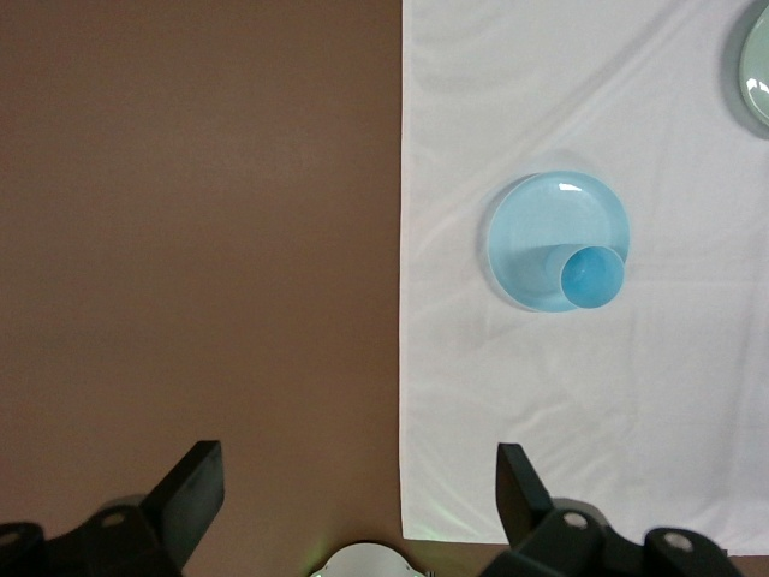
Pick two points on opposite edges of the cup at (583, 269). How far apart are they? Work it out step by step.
Actual size ≈ 7.7 cm
Edge pixels: (581, 306), (585, 245)
Size in the image = √((585 − 581)² + (306 − 245)²) = 61 px
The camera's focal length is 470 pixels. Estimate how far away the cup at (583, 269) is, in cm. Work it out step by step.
Depth = focal length × actual size / size in the image = 470 × 7.7 / 61 = 59.3 cm
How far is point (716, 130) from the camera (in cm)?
58.6
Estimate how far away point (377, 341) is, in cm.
65.0
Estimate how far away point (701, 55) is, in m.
0.569
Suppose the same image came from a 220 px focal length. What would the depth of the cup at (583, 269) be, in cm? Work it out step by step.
Depth = focal length × actual size / size in the image = 220 × 7.7 / 61 = 27.8 cm
